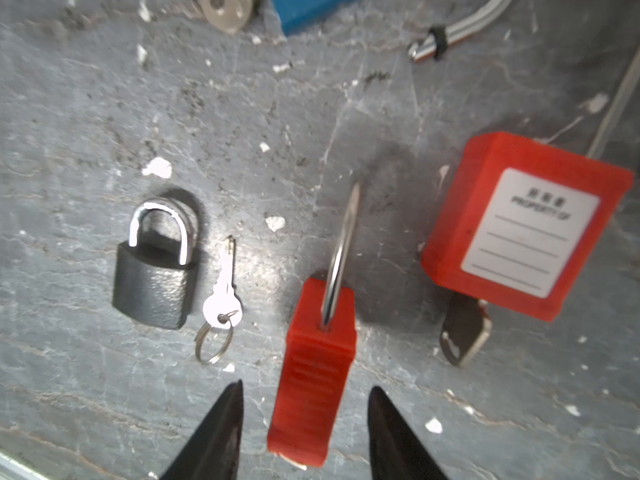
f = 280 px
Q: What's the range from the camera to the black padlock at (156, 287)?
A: Somewhere near 11.1cm.
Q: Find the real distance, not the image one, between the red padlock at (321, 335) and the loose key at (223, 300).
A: Roughly 5.8cm.
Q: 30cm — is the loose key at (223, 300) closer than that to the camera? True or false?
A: True
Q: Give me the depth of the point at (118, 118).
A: 10.7cm.
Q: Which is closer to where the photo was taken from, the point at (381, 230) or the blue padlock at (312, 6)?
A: The blue padlock at (312, 6) is closest.
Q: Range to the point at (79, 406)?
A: Roughly 14.9cm.
